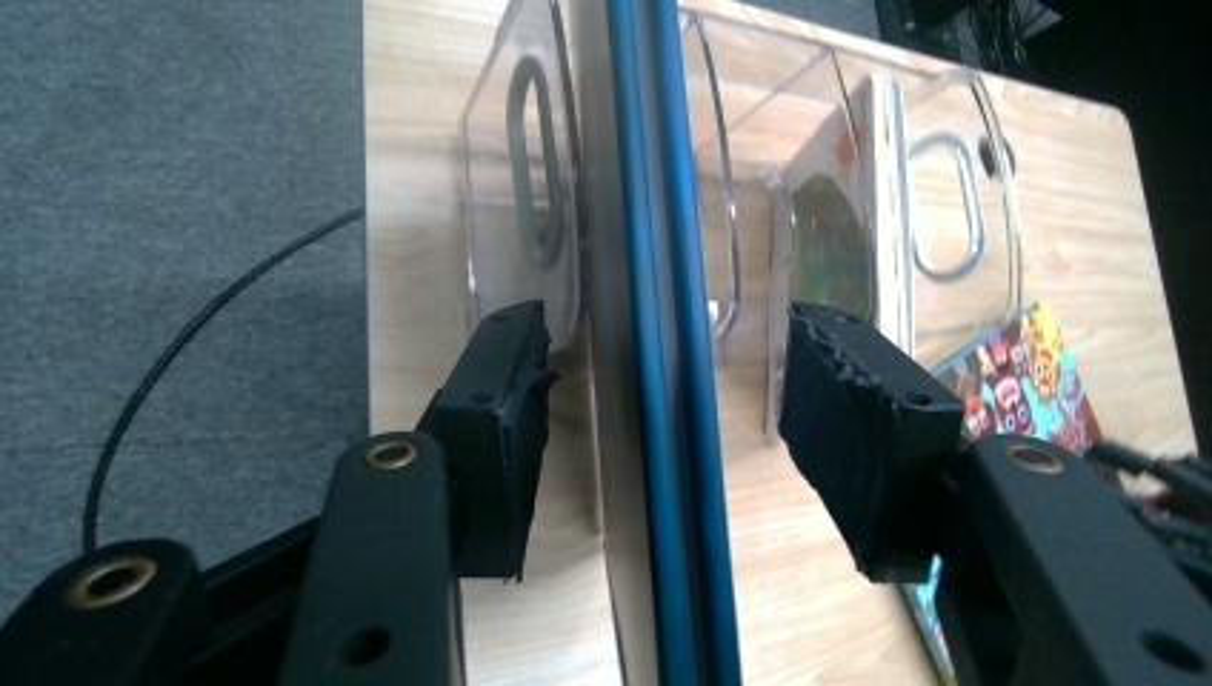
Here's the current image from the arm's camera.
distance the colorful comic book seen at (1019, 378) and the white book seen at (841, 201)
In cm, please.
28.6 cm

